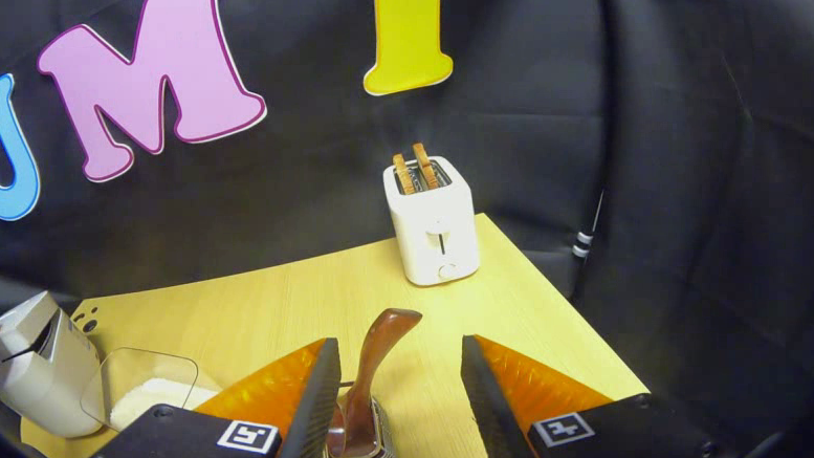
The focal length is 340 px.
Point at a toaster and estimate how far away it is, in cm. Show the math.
Location: (434, 222)
Edges: (393, 222), (472, 203)
Apparent size = sqrt((472 - 393)**2 + (222 - 203)**2) = 81 px
Real size ~ 11.4 cm
Distance from the camera = focal length * real size / apparent size = 340 * 11.4 / 81 = 47.9 cm
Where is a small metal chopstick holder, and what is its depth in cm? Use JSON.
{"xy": [360, 448], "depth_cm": 19.8}
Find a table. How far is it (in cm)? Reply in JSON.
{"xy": [300, 306], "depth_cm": 52.4}
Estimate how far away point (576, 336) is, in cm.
33.6
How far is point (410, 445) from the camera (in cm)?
26.1
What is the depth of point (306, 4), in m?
0.39
